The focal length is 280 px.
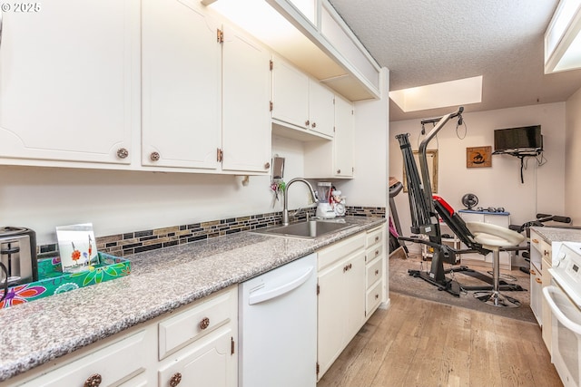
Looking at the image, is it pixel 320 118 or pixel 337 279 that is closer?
pixel 337 279

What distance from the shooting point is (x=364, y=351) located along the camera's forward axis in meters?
2.05

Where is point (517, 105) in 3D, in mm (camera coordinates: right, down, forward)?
(3340, -1293, 4141)

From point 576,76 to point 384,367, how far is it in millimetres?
3621

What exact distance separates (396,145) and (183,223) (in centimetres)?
442

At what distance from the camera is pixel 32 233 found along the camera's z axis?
0.87 metres

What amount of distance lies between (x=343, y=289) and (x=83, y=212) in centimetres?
150

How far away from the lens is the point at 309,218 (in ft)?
8.64

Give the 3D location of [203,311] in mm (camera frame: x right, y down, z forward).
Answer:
(-281, 382, 913)

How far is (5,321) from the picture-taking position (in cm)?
67

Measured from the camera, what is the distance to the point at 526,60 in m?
2.62

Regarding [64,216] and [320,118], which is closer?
[64,216]

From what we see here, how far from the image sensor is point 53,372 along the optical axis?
582 mm

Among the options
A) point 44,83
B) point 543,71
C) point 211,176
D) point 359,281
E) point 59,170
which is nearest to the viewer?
point 44,83

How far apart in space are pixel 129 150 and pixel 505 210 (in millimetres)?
5049

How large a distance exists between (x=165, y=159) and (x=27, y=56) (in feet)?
1.66

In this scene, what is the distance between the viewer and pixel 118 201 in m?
1.31

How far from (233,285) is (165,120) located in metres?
0.73

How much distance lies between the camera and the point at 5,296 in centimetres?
75

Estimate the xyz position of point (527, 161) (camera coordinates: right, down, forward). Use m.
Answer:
(3.52, -0.47, 4.18)

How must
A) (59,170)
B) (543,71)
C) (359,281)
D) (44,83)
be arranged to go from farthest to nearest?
(543,71)
(359,281)
(59,170)
(44,83)

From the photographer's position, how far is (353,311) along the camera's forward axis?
201 centimetres
